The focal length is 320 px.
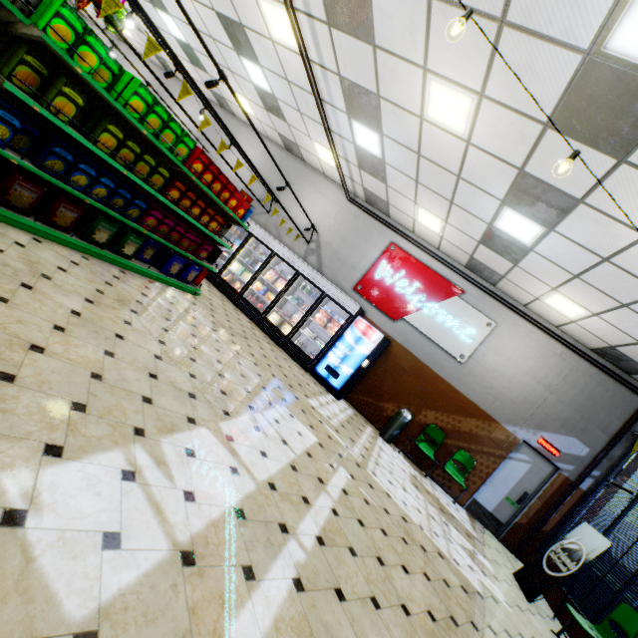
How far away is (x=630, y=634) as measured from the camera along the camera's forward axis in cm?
435

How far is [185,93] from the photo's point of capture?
460cm

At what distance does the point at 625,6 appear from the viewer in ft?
8.36

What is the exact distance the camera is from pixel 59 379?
2301 mm

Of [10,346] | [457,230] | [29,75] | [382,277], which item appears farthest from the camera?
[382,277]

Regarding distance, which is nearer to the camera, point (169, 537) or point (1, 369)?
point (169, 537)

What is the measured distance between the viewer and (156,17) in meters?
9.24

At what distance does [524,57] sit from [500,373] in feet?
22.6

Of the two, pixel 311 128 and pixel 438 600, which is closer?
pixel 438 600

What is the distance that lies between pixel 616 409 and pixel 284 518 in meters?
8.72

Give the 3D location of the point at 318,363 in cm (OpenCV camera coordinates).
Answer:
(-1, 125, 900)

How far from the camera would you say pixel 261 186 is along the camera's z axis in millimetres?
11031

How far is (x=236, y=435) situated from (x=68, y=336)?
5.90ft

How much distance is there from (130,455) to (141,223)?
412cm

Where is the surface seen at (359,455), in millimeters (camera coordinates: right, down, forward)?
(725, 2444, 5730)

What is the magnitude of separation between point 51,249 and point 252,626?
14.9ft

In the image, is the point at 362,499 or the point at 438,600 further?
the point at 362,499

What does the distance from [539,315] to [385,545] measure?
7.19 m

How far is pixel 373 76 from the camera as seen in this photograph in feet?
16.9

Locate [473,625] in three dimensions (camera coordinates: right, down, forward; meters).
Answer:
(1.67, 3.33, 3.46)

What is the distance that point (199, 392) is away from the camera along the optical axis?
3584mm

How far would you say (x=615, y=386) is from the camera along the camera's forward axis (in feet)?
24.9

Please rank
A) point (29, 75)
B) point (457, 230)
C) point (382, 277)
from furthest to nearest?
point (382, 277) → point (457, 230) → point (29, 75)
